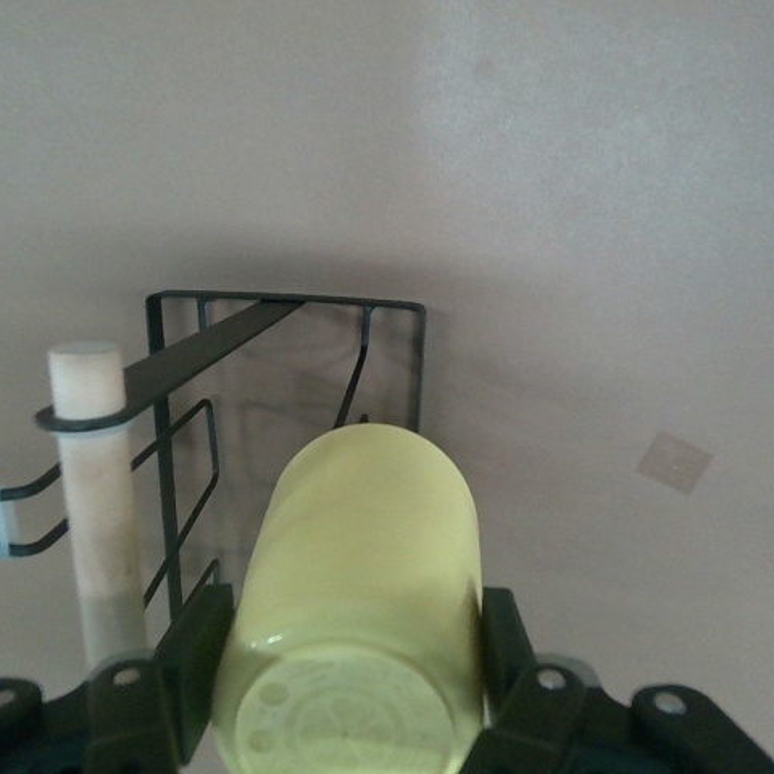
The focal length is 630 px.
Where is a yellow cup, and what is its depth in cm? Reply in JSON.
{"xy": [358, 581], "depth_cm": 12.6}
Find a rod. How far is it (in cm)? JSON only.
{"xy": [100, 484], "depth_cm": 13.4}
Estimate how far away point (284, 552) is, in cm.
13.9
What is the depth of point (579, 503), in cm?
31.1
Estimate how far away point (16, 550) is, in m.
0.17
